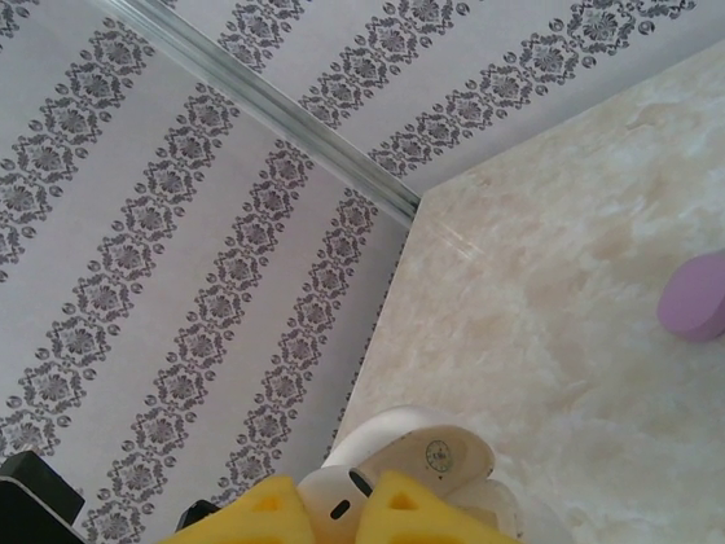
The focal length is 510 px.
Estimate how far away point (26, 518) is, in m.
0.111
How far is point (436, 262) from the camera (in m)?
0.686
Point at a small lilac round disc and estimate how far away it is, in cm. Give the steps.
Position in the image: (702, 297)
Opposite edges: (683, 336), (724, 255)
Apparent span = sqrt((724 - 683)**2 + (336 - 255)**2) = 91 px
True span ~ 6.0 cm
Depth = focal length * true span / apparent span = 510 * 6.0 / 91 = 33.6 cm
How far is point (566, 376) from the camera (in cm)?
42.5
